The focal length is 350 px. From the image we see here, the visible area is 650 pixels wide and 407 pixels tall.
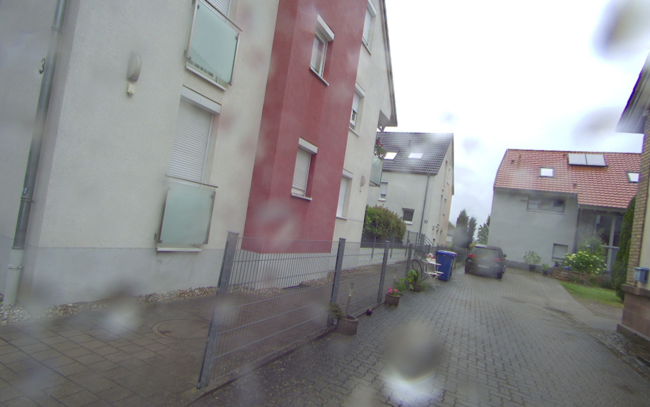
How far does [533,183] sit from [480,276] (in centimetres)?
1323

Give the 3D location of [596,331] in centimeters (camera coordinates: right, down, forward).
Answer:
(663, 301, 844)

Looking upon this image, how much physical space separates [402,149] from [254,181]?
23186 mm

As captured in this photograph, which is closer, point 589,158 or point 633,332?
point 633,332

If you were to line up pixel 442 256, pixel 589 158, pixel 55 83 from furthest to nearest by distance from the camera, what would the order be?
pixel 589 158, pixel 442 256, pixel 55 83

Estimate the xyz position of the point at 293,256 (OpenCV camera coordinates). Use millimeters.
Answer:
(-753, 1195, 8179)

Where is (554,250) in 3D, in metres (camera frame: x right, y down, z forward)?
(16.71, 3.28, 25.23)

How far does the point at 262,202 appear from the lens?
7215 millimetres

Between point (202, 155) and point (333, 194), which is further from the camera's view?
point (333, 194)

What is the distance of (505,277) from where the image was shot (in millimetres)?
17873

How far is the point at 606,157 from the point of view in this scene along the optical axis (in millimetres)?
27837

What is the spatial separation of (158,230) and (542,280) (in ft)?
64.2

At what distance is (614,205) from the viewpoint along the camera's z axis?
22.5m

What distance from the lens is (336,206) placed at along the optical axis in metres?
9.93

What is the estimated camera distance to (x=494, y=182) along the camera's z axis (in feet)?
89.0

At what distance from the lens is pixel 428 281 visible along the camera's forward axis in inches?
385

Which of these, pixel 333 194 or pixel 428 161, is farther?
pixel 428 161

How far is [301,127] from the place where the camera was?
795 cm

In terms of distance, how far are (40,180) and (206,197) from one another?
2.49 metres

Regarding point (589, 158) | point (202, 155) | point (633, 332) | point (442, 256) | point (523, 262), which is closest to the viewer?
point (202, 155)

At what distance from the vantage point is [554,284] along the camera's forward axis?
58.0ft

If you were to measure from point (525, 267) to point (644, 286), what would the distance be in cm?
1973

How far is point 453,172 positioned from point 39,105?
31.7 metres
